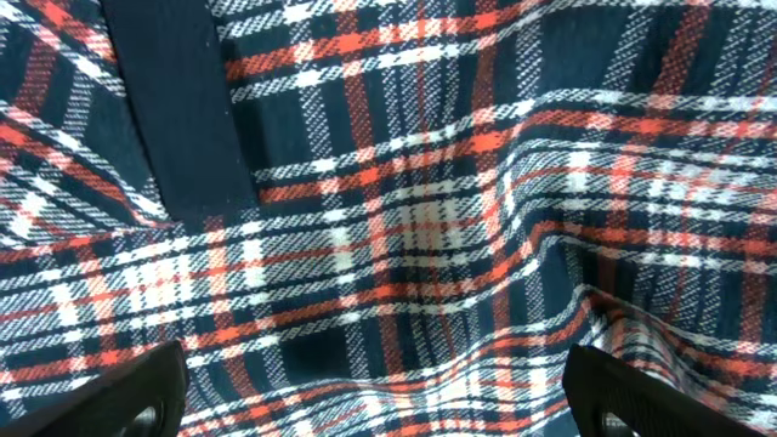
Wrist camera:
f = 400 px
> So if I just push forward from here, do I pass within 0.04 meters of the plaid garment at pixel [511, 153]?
no
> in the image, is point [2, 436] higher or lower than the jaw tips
In the image, point [2, 436] appears lower than the jaw tips.
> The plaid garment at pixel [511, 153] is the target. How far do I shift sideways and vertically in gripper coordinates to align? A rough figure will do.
The gripper should go 0.04 meters right and 0.04 meters up.
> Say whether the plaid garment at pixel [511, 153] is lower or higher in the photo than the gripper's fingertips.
The plaid garment at pixel [511, 153] is higher in the photo.
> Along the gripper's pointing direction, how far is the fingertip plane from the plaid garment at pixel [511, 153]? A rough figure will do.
0.04 meters in the pointing direction.
